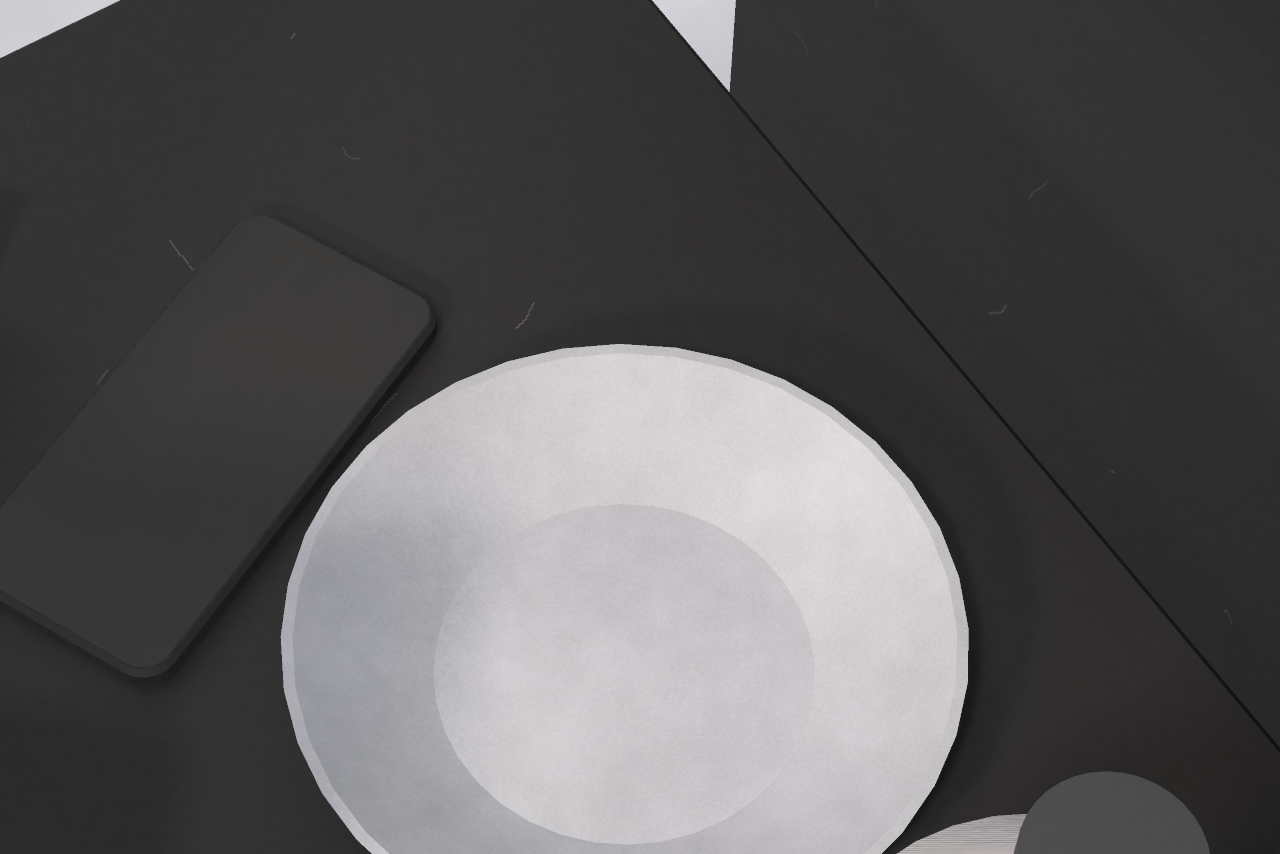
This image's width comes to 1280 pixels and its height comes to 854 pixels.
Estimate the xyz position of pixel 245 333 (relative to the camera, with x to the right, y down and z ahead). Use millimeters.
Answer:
(-110, -26, 912)

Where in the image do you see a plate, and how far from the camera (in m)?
[624,619], 0.872 m

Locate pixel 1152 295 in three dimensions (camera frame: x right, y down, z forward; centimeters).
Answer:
(16.2, -4.2, 103.7)

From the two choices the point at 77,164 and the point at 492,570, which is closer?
the point at 492,570

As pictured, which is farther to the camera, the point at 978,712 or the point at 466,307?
the point at 466,307

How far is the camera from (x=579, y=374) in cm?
89.0

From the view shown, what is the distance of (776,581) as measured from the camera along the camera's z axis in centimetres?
87.8

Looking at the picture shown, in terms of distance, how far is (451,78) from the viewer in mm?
969

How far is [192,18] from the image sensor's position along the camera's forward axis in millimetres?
979

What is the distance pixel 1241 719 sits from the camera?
864 mm

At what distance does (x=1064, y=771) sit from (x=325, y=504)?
0.676 feet

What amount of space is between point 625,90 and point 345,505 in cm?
17.4

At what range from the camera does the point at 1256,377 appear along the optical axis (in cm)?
100.4

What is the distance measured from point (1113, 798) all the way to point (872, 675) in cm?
34.7

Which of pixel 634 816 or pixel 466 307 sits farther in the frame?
pixel 466 307

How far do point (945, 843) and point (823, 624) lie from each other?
0.30 meters

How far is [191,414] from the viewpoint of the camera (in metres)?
0.90

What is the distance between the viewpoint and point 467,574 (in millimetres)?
878
